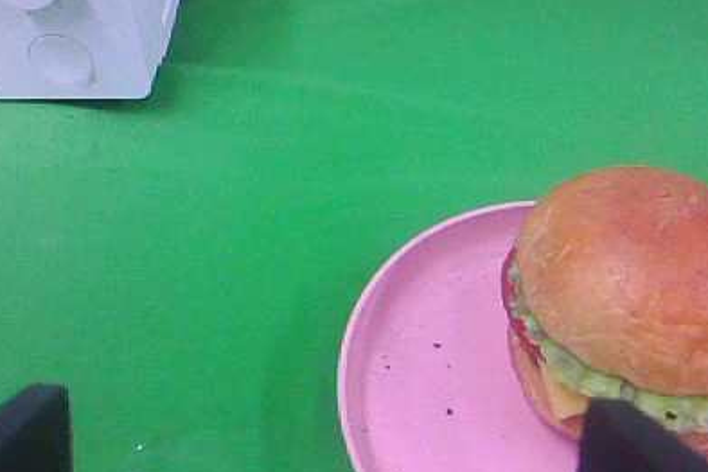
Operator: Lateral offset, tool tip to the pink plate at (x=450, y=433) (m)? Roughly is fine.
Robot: The left/right gap between the gripper fingers and the pink plate at (x=450, y=433) measures 0.05 meters to the right.
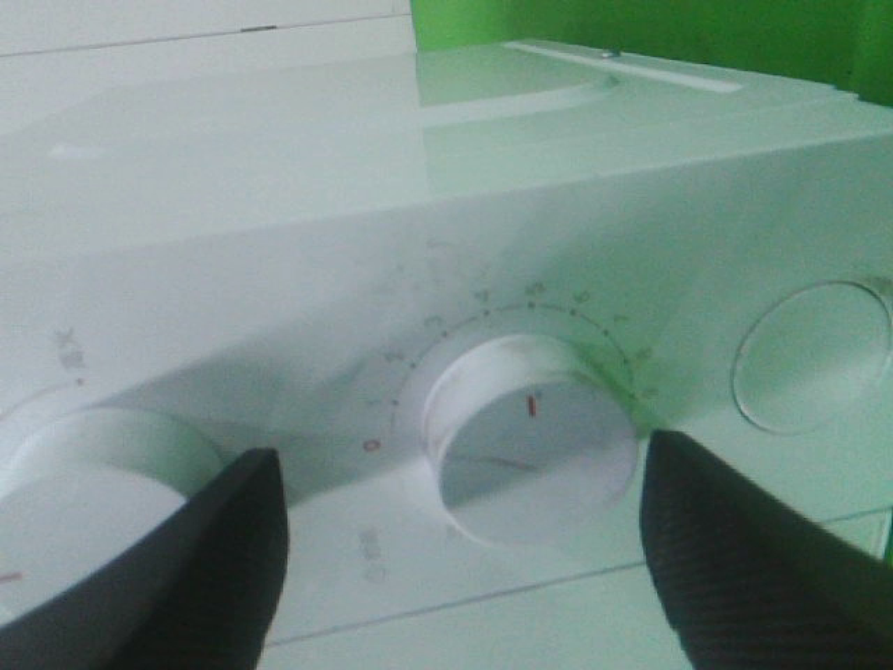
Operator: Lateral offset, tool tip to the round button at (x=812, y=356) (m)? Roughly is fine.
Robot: The left/right gap between the gripper fingers and the round button at (x=812, y=356) measures 0.07 meters to the right.
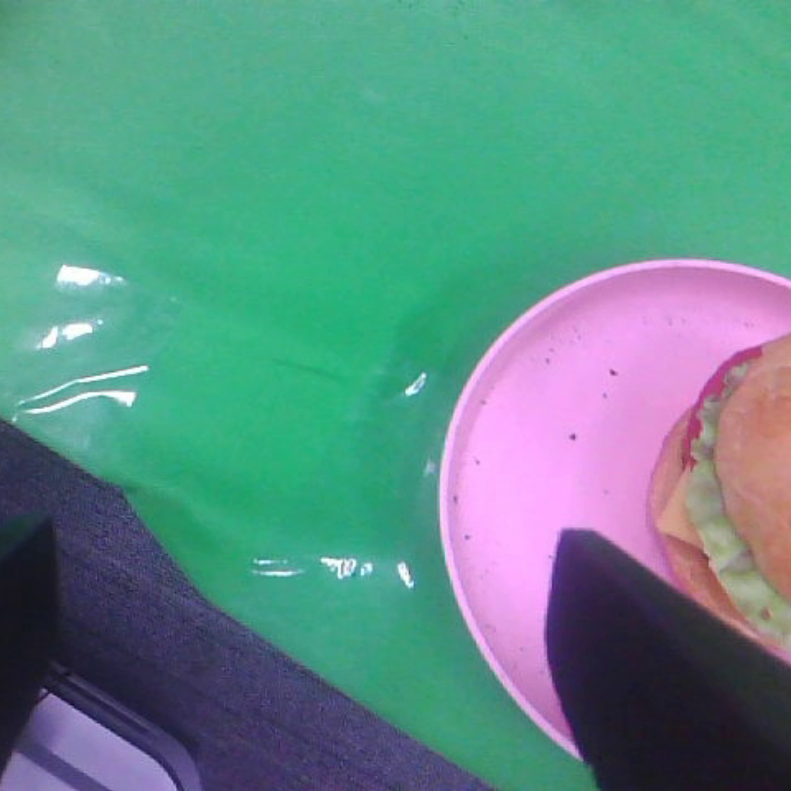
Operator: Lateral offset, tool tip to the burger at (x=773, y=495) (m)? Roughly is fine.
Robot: The left/right gap between the gripper fingers and the burger at (x=773, y=495) measures 0.15 meters to the right.
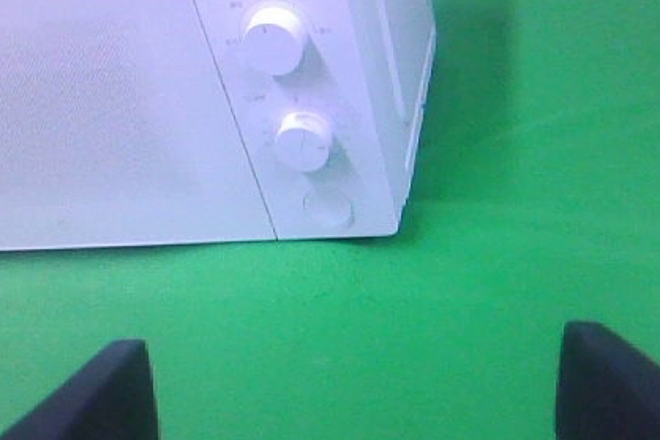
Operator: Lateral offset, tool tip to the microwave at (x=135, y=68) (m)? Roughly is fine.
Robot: The left/right gap between the gripper fingers and the microwave at (x=135, y=68) measures 0.12 meters to the left.
